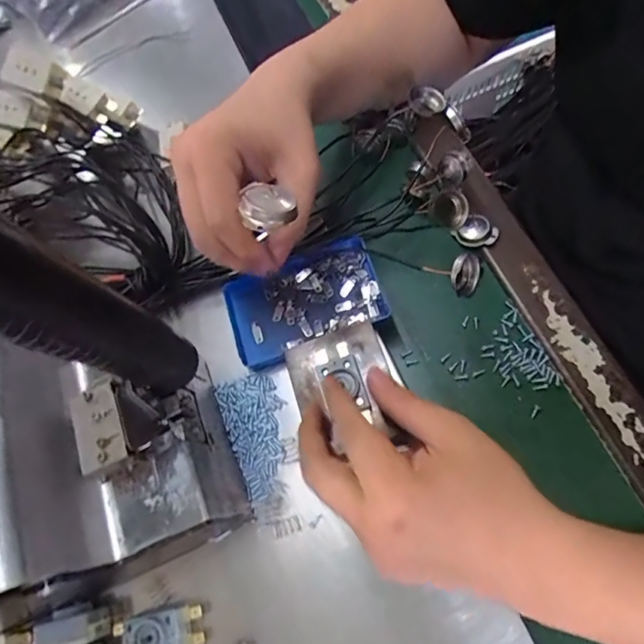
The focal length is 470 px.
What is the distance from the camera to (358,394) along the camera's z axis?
0.29 meters

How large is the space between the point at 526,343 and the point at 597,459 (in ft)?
0.29

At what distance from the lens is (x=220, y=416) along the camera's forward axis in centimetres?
33.9

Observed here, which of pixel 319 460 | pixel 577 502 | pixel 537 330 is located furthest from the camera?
pixel 537 330

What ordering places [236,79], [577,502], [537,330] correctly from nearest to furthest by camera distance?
1. [577,502]
2. [537,330]
3. [236,79]

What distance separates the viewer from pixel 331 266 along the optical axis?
36.4 centimetres

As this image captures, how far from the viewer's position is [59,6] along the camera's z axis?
0.52 m

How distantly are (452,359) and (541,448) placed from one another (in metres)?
0.08

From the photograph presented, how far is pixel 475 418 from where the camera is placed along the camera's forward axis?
334mm

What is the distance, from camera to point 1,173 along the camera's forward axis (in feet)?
1.27

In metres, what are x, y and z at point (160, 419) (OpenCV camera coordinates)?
(-0.093, 0.056, 0.270)

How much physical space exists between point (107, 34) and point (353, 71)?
0.35 metres

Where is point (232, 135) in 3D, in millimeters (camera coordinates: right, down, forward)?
(-48, -99, 251)

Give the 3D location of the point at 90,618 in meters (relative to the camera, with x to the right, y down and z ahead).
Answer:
(-0.145, 0.186, 0.294)

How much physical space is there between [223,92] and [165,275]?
1.442 ft

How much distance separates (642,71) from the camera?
31.3 cm

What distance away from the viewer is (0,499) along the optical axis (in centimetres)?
20.2

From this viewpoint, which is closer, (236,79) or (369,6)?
(369,6)

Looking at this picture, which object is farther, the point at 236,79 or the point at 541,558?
the point at 236,79

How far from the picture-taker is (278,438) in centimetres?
32.9

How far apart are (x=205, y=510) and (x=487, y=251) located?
276mm

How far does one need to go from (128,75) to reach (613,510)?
0.58m

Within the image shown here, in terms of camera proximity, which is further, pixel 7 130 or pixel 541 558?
pixel 7 130
